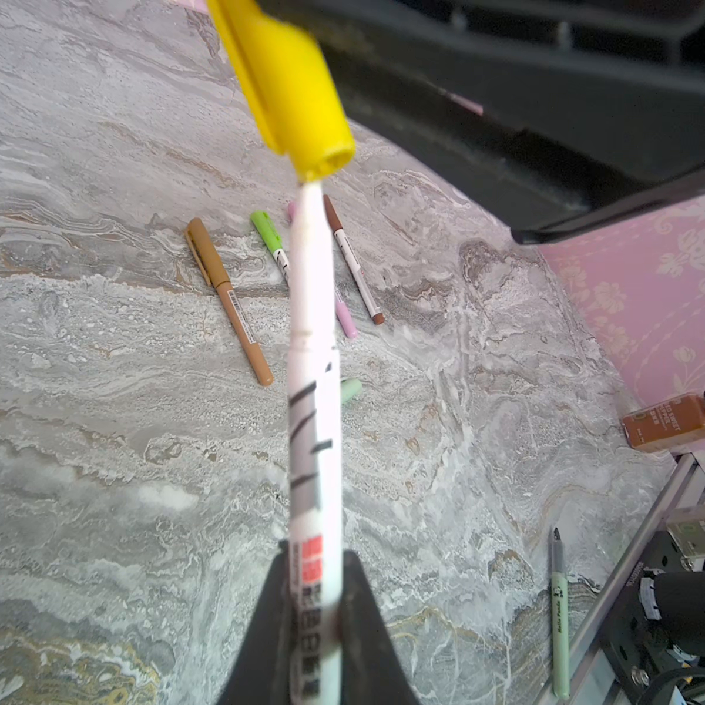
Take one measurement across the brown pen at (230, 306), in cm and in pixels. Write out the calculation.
True size ≈ 13.5 cm
Edges: (189, 221), (268, 385)
Size in the image = √((268 − 189)² + (385 − 221)²) = 182 px
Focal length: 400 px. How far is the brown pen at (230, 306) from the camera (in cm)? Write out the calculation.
Depth = focal length × true size / size in the image = 400 × 13.5 / 182 = 29.7 cm
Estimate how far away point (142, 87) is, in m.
0.37
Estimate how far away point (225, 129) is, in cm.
39.7
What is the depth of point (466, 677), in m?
0.27
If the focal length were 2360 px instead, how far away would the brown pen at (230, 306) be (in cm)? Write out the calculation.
Depth = focal length × true size / size in the image = 2360 × 13.5 / 182 = 175.1 cm
